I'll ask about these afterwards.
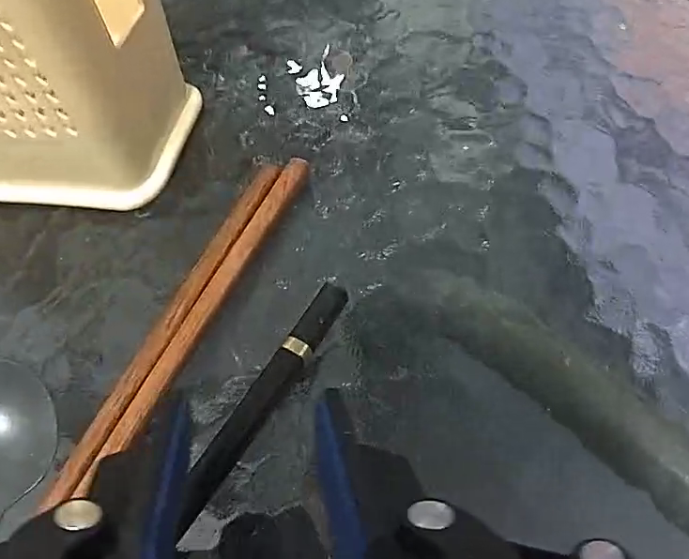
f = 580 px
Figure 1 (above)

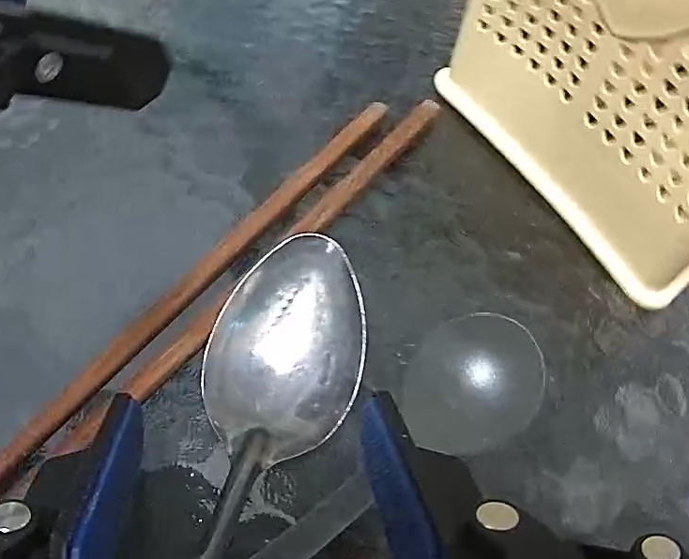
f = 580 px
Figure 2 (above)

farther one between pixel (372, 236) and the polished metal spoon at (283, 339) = Pixel (372, 236)
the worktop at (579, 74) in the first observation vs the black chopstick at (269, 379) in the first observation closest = The black chopstick
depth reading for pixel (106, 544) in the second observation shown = 8.0 centimeters
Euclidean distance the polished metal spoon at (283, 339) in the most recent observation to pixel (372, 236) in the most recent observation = 6.3 centimeters
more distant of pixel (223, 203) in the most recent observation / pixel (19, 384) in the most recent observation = Pixel (223, 203) in the most recent observation
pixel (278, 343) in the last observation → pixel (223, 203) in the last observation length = 6.4 centimeters
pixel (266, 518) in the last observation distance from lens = 12.5 centimeters
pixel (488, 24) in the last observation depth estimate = 20.1 centimeters
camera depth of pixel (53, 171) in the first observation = 18.2 centimeters
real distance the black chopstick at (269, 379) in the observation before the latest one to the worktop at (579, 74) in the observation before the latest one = 17.0 centimeters
